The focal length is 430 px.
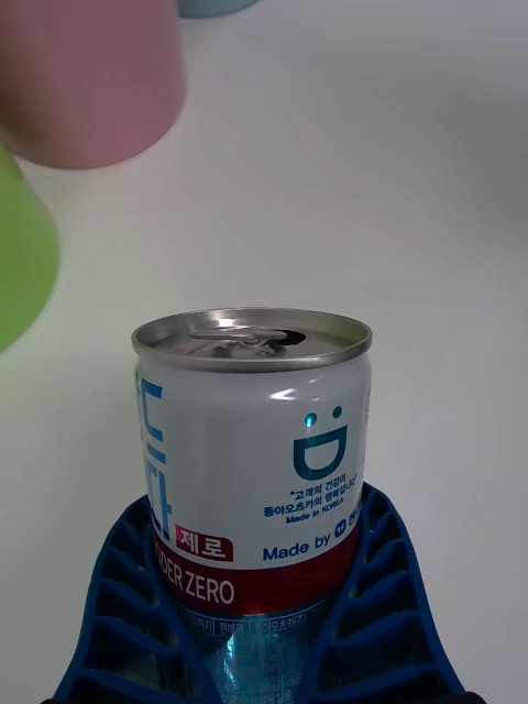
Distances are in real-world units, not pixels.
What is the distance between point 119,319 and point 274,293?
0.315 feet

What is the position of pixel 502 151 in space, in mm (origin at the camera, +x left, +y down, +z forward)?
(-174, -148, 311)

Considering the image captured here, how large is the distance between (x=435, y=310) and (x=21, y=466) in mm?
253

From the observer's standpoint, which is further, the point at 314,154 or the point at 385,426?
the point at 314,154

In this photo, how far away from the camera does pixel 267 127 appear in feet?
1.041

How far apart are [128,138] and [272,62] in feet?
0.491

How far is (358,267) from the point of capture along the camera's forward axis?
0.275 meters

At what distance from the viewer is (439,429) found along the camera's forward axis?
23.4cm

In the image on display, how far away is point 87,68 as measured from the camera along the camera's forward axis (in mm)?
224

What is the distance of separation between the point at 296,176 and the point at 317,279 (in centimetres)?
8.3

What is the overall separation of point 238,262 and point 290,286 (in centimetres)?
3.8

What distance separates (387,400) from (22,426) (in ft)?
0.679

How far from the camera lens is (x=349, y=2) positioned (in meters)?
0.370

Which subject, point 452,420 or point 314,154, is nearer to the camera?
point 452,420

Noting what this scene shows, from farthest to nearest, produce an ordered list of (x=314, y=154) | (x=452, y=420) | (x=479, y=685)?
(x=314, y=154) → (x=452, y=420) → (x=479, y=685)

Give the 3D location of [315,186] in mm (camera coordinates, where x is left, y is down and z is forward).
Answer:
(-36, -116, 298)

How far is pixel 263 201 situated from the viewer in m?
0.292

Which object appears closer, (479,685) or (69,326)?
(479,685)

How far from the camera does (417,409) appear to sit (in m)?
0.243

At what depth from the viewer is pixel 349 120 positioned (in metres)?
0.321

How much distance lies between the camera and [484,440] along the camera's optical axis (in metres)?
0.230

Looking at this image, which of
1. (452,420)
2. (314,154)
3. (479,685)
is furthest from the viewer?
(314,154)

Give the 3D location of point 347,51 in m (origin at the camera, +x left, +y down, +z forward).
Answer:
(-0.069, -0.247, 0.348)
